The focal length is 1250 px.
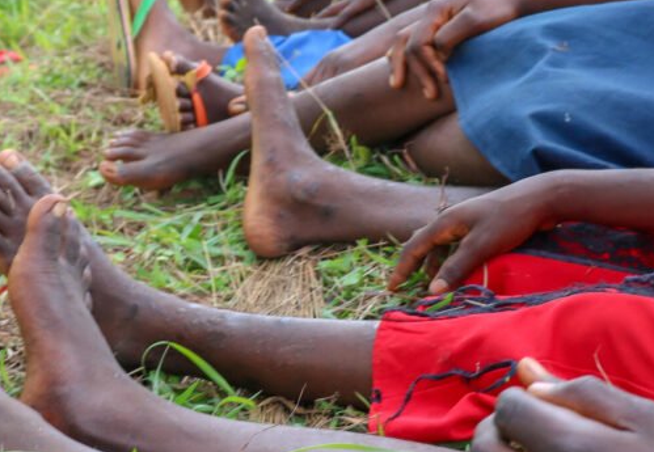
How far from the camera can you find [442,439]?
5.41ft

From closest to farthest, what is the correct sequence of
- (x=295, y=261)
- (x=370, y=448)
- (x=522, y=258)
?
(x=370, y=448) < (x=522, y=258) < (x=295, y=261)

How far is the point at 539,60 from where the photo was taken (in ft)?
7.24

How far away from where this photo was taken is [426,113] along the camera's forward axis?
8.21 feet

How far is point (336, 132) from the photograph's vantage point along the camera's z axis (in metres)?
2.57

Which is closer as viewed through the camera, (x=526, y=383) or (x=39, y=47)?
(x=526, y=383)

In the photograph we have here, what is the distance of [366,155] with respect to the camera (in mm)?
2612

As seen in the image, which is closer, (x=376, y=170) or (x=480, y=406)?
(x=480, y=406)

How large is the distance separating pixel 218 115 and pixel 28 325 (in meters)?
0.98

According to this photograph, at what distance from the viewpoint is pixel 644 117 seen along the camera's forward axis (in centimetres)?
208

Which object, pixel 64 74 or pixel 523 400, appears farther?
pixel 64 74

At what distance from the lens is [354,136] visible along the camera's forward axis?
259 cm

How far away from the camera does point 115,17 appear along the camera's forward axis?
10.2ft

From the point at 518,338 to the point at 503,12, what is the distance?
3.20ft

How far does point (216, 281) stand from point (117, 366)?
523 mm

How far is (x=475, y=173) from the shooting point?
2.38m

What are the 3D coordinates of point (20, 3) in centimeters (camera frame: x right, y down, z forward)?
(-90, -65, 370)

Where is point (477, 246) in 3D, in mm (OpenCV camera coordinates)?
(230, 32, 1892)

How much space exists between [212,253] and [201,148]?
280 mm

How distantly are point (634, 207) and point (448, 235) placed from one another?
292 millimetres

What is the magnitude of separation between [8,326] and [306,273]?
0.53 metres

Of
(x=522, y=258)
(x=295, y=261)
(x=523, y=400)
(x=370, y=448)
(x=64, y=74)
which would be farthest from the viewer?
(x=64, y=74)

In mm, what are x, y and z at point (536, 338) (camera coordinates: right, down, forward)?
(269, 145, 1593)
